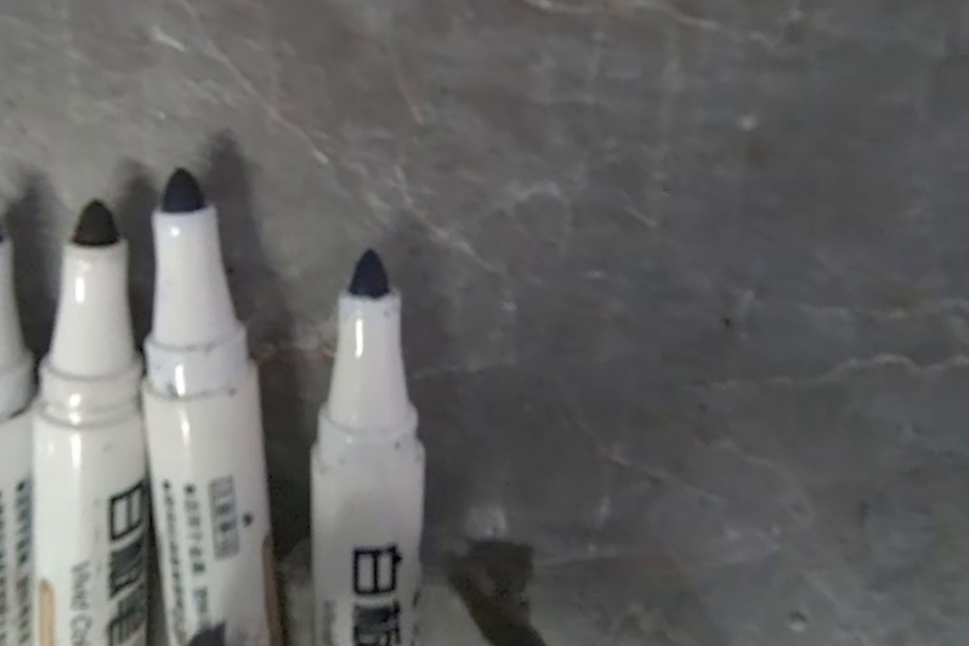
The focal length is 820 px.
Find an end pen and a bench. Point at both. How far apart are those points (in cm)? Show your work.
End pen: at (367, 468), depth ≈ 9.4 cm
Bench: at (950, 11), depth ≈ 8.9 cm
Difference in the image plane ≈ 8.0 cm
Depth difference = 9.4 − 8.9 = 0.5 cm
Total distance = √(difference in the image plane² + depth difference²) = √(8.0² + 0.5²) = 8.0 cm
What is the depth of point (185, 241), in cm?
9.3
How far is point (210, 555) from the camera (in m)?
0.098
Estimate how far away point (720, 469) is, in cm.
10.3
